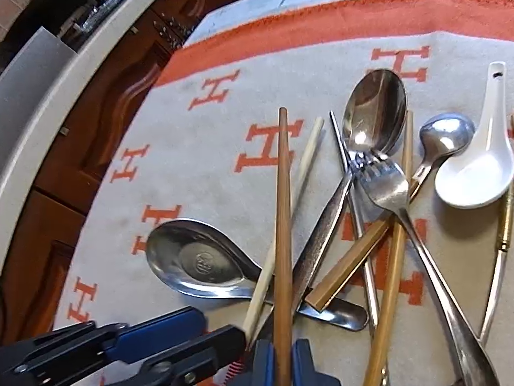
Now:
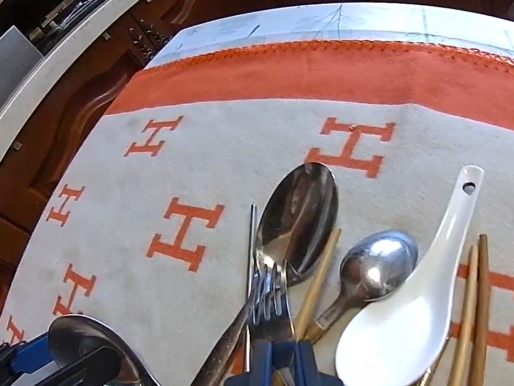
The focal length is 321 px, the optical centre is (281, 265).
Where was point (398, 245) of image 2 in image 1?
[456, 121]
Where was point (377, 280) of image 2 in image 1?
[449, 144]
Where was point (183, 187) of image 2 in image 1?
[259, 116]
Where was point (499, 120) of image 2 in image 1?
[508, 37]
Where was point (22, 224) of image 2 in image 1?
[75, 206]
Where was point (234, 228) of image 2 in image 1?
[317, 132]
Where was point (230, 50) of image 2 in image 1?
[267, 17]
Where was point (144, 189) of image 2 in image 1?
[218, 127]
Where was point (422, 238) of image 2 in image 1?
[473, 115]
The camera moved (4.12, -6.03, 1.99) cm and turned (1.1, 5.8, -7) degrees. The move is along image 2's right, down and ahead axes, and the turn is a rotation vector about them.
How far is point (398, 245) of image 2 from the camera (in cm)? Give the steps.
Match in image 1: (456, 121)
Lens distortion: too large to triangulate
Depth by eye ≈ 14.7 cm
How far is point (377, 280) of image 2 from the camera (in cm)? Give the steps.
Match in image 1: (449, 144)
Lens distortion: too large to triangulate
Depth by eye ≈ 14.2 cm
